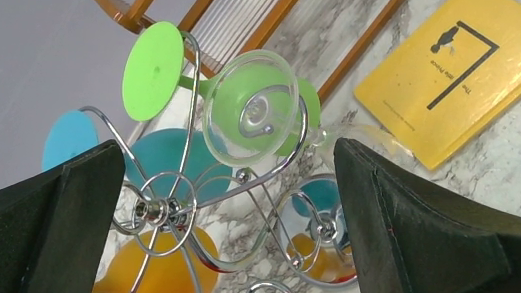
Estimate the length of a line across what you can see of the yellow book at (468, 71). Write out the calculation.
True size ~ 14.6 cm
Opposite edges: (423, 24), (503, 109)
Size in the image = sqrt((503 - 423)**2 + (109 - 24)**2) = 117 px
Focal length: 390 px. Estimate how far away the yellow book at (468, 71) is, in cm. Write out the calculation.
Depth = focal length * true size / size in the image = 390 * 14.6 / 117 = 48.7 cm
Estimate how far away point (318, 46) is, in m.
0.617
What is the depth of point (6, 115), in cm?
61.0
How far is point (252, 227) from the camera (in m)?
0.582
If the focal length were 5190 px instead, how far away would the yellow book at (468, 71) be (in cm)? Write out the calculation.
Depth = focal length * true size / size in the image = 5190 * 14.6 / 117 = 647.6 cm
